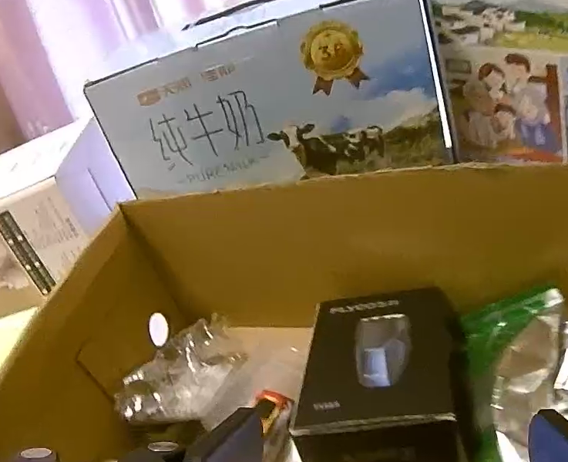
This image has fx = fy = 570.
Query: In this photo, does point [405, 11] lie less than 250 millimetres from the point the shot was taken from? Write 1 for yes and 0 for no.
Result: 0
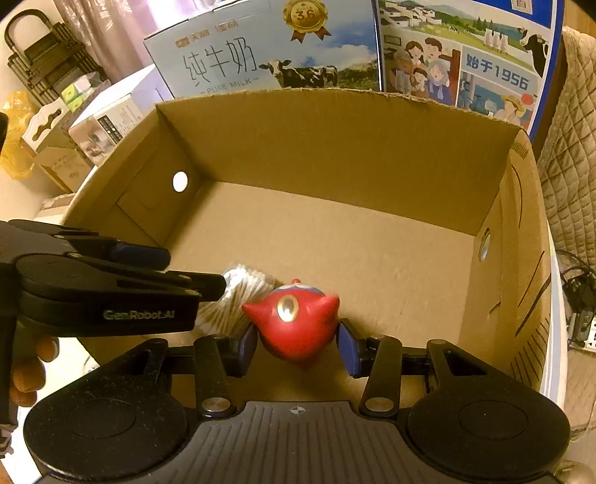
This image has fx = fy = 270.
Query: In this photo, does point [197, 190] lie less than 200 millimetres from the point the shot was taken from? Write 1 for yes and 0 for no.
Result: 0
